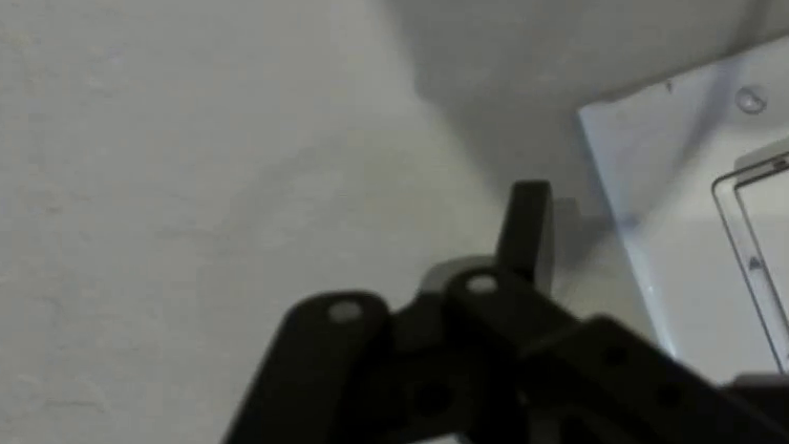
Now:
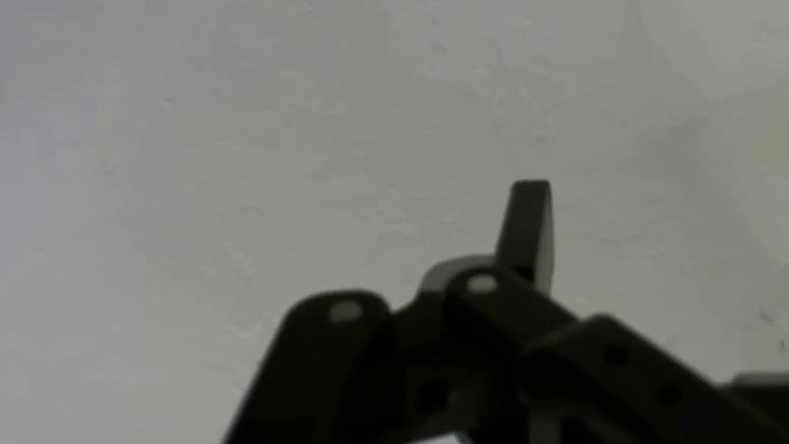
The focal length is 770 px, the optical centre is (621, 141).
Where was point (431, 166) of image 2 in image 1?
out of view
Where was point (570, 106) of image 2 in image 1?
[155, 49]
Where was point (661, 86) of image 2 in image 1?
[292, 25]
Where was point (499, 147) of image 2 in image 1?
[36, 107]
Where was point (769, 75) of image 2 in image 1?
[437, 13]
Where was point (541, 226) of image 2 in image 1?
on the gripper
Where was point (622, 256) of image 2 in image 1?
[226, 255]
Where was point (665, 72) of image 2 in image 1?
[299, 7]
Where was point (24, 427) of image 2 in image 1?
out of view
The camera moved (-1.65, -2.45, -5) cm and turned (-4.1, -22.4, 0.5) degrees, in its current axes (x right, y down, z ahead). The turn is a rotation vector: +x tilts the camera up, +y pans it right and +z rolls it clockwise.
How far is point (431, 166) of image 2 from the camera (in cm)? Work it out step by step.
In image 1: out of view, so can't triangulate
Estimated depth ~ 28.4 cm
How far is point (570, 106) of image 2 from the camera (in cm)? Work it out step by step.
In image 1: (155, 49)
Lens distortion: small
With the camera's turn undone = (155, 49) rotated by (4.1, 22.4, -0.5) degrees = (499, 11)
Shift in y = 11 - 106 = -95 px
Pixels from centre = 11 - 141 = -130 px
Depth = (focal length * move down - pixels from centre * move ahead) / shift = (770 * (-2.45) - (-130) * (-5)) / (-95) = (-1886.5 - 650) / (-95) = -2536.5 / (-95) = 26.7 cm
